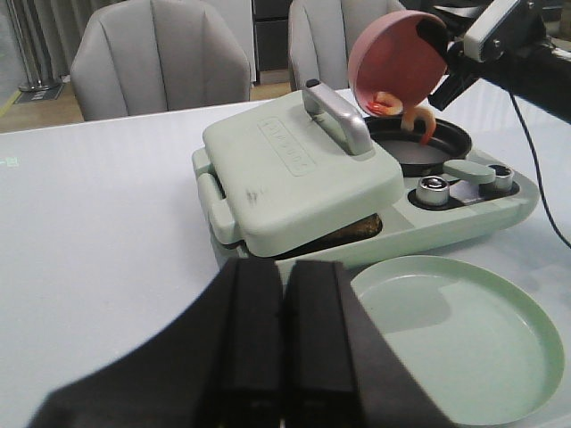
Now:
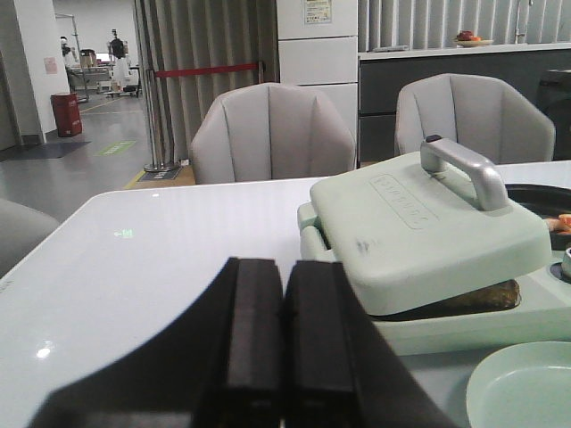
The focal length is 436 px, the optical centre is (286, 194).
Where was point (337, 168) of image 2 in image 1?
[234, 91]
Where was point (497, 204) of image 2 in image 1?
[362, 149]
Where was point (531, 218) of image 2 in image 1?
[388, 161]
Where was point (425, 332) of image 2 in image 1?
hidden
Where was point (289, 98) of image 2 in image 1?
[175, 14]
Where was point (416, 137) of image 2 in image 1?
[308, 53]
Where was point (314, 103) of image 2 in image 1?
[203, 19]
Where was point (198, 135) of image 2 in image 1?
[78, 59]
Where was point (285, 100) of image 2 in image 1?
[171, 16]
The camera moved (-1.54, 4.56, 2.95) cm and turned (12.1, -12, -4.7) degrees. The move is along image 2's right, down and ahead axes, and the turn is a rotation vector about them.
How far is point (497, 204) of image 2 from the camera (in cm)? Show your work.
In image 1: (362, 149)
Lens distortion: small
With the camera's turn undone = (362, 149) rotated by (-12.1, 12, 4.7) degrees = (461, 253)
Disparity in y = 253 - 204 = 49 px
Pixels from centre = 253 - 194 = 59 px
Depth = (focal length * move down - pixels from centre * move ahead) / disparity = (436 * 4.56 - 59 * 2.95) / 49 = (1988.16 - 174.05) / 49 = 1814.11 / 49 = 37.0 cm
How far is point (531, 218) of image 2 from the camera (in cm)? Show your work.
In image 1: (388, 161)
Lens distortion: small
With the camera's turn undone = (388, 161) rotated by (-12.1, 12, 4.7) degrees = (491, 268)
Disparity in y = 268 - 218 = 50 px
Pixels from centre = 268 - 194 = 74 px
Depth = (focal length * move down - pixels from centre * move ahead) / disparity = (436 * 4.56 - 74 * 2.95) / 50 = (1988.16 - 218.3) / 50 = 1769.86 / 50 = 35.4 cm
